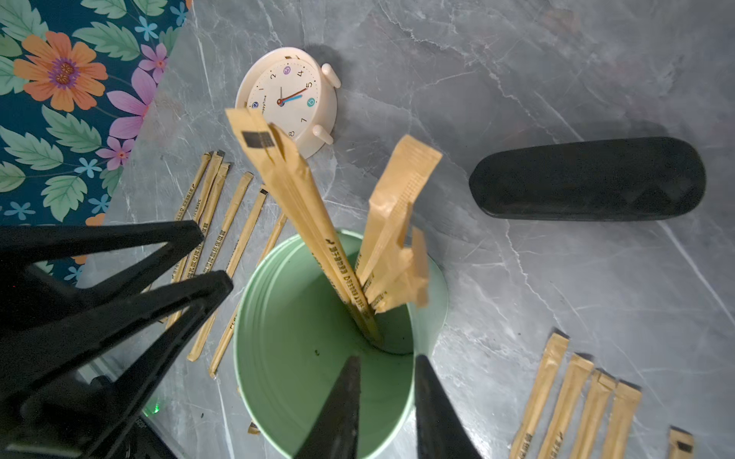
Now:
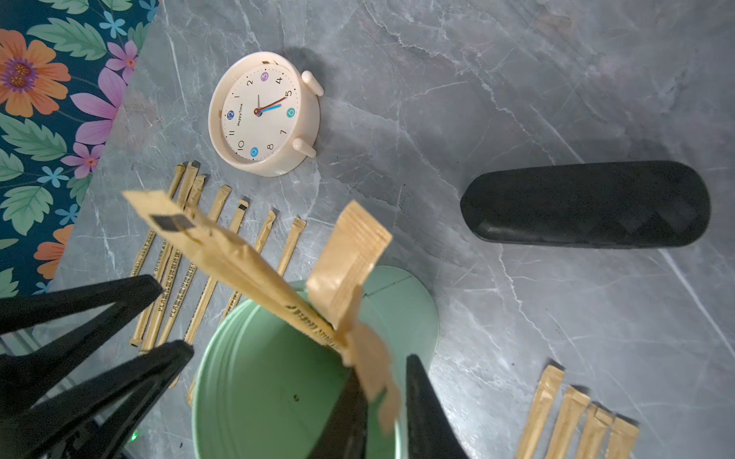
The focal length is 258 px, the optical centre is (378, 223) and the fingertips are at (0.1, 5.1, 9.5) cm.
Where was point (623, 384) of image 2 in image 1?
[626, 351]
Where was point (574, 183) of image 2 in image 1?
[578, 159]
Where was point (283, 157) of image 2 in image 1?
[303, 143]
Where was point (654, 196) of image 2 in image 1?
[652, 169]
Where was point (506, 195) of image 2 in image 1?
[514, 172]
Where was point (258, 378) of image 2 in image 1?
[286, 325]
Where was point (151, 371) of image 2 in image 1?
[198, 293]
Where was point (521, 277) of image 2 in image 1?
[526, 252]
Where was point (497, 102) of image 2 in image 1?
[504, 90]
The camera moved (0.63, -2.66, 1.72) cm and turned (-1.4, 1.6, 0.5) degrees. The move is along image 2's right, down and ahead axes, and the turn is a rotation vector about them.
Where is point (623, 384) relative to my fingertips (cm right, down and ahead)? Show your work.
In image 1: (626, 351)
Lens distortion: small
Without the rotation = (626, 351) rotated by (1.4, -1.6, -0.5) degrees = (611, 338)
Shift in y = 338 - 384 = -46 px
Pixels from centre = 338 - 223 = 115 px
Depth = (focal length * move down - pixels from centre * move ahead) / shift = (258 * (-2.66) - 115 * 1.72) / (-46) = (-686.28 - 197.8) / (-46) = -884.08 / (-46) = 19.2 cm
Right of the camera: about 18.2 cm
Down from the camera: about 11.3 cm
From the fingertips = (right, down, depth) - fingertips = (18.2, 11.3, 19.2) - (0.1, 5.1, 9.5) = (18.1, 6.2, 9.7) cm
Would closing now pinch that exact spot? no
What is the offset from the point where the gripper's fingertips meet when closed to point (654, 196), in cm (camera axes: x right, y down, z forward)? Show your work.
In image 1: (652, 169)
Lens distortion: small
Without the rotation = (652, 169) rotated by (1.4, -1.6, -0.5) degrees = (638, 162)
Shift in y = 162 - 196 = -34 px
Pixels from centre = 162 - 223 = -61 px
Depth = (focal length * move down - pixels from centre * move ahead) / shift = (258 * (-2.66) - (-61) * 1.72) / (-34) = (-686.28 - (-104.92)) / (-34) = -581.36 / (-34) = 17.1 cm
Right of the camera: about 18.3 cm
Down from the camera: about -1.6 cm
From the fingertips = (right, down, depth) - fingertips = (18.3, -1.6, 17.1) - (0.1, 5.1, 9.5) = (18.2, -6.7, 7.6) cm
Would closing now pinch that exact spot? no
